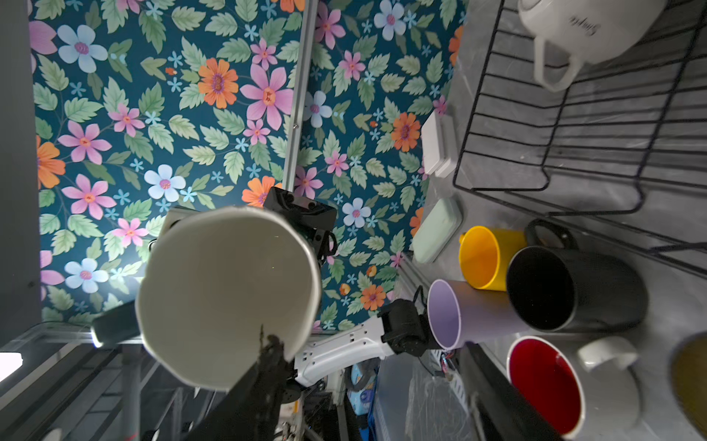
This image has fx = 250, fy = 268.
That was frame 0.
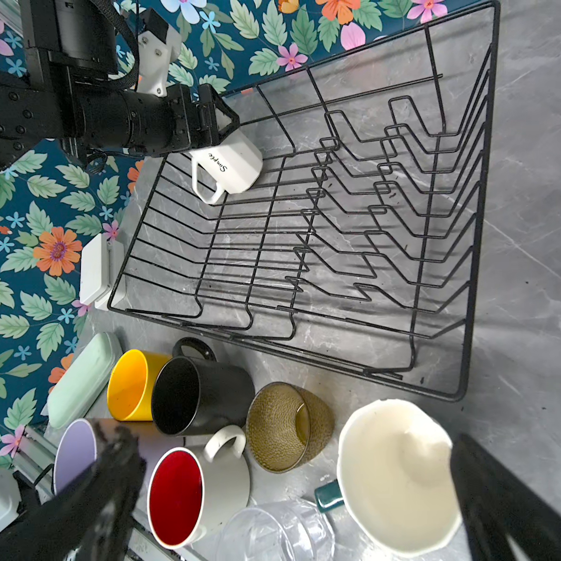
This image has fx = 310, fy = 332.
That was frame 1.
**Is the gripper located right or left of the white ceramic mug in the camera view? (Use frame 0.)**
left

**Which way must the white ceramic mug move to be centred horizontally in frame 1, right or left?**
right

